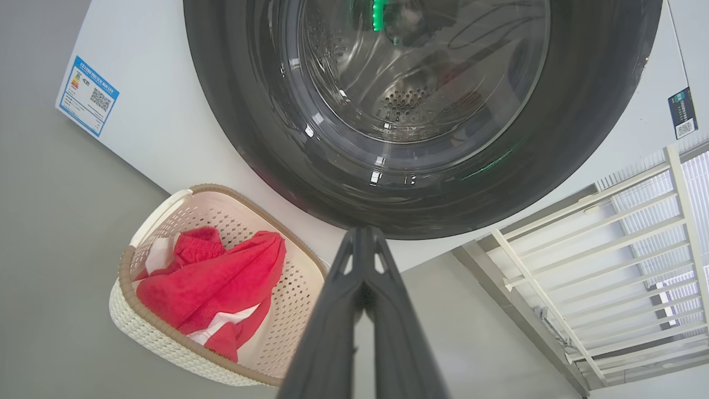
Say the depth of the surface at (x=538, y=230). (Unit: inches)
about 62.1 in
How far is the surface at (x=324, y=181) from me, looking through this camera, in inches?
about 16.3 in
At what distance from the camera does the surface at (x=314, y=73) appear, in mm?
about 379 mm
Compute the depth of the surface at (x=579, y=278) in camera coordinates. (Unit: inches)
about 62.5 in
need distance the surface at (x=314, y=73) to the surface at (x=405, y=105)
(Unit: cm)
about 12.9 cm
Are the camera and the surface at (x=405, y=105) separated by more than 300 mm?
yes
